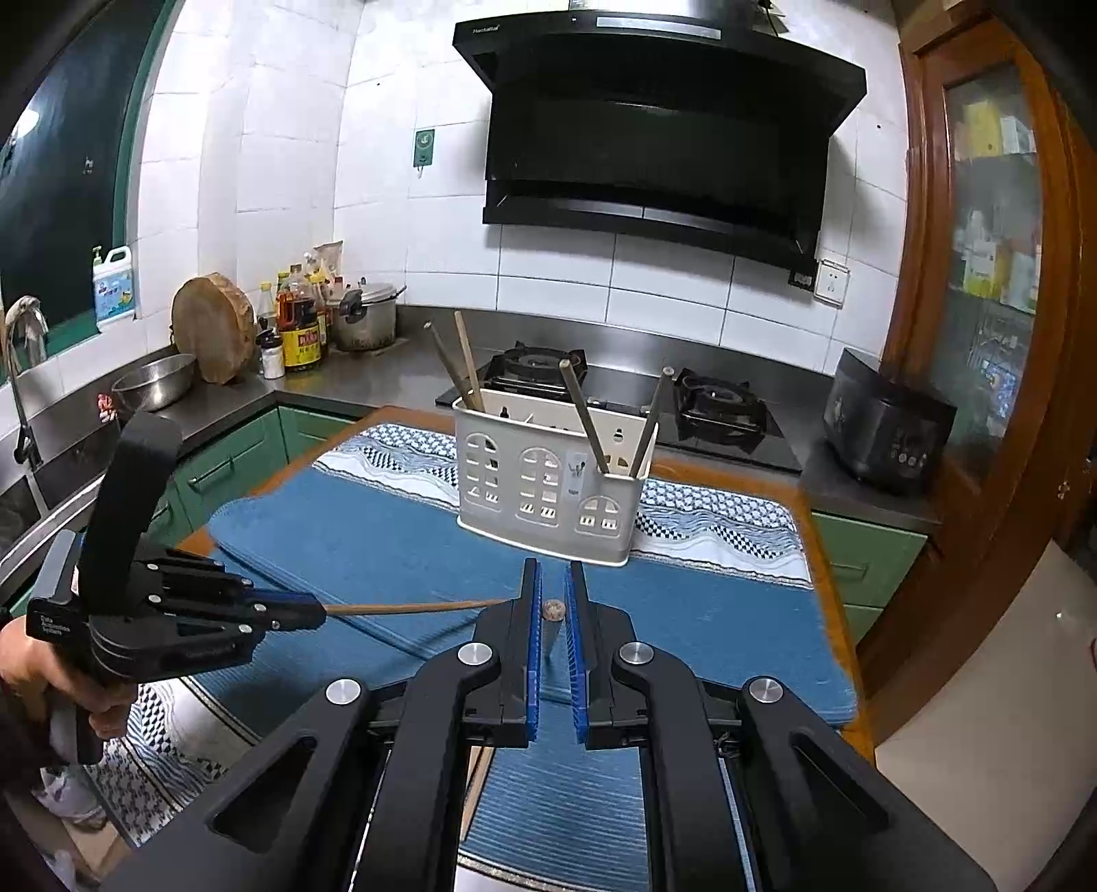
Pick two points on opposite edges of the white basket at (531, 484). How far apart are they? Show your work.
True size ≈ 18.4 cm
Opposite edges: (457, 458), (640, 495)
Apparent size = √((640 − 457)² + (495 − 458)²) = 187 px
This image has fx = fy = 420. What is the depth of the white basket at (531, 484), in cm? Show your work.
Distance from the camera = focal length × true size / apparent size = 420 × 18.4 / 187 = 41.3 cm
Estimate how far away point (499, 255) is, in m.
1.112
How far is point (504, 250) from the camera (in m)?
1.102
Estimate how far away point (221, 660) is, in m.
0.128
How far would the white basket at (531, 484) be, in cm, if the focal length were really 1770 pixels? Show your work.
Distance from the camera = focal length × true size / apparent size = 1770 × 18.4 / 187 = 174.2 cm
